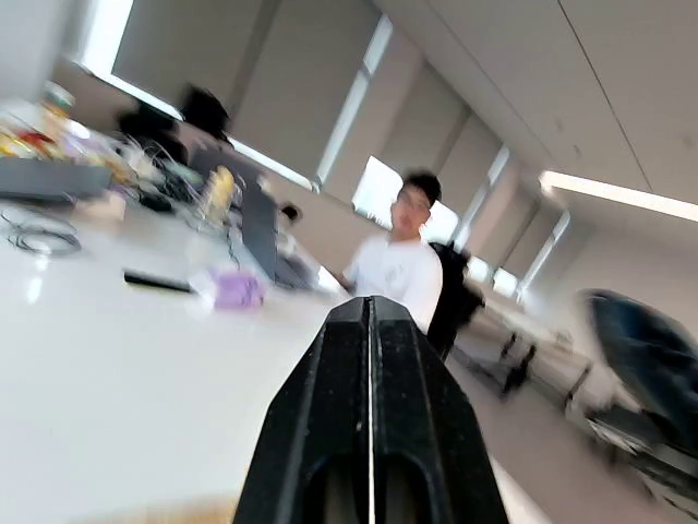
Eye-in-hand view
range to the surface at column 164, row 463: 33.3 centimetres
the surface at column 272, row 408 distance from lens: 6.1 centimetres
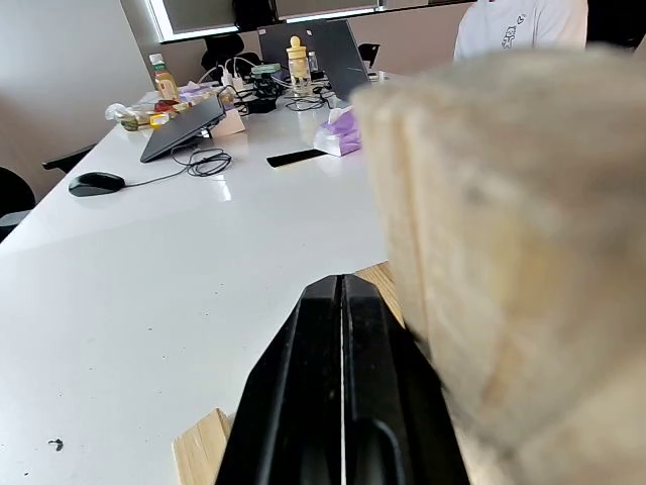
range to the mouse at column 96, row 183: 60.9 centimetres
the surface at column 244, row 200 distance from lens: 52.7 centimetres
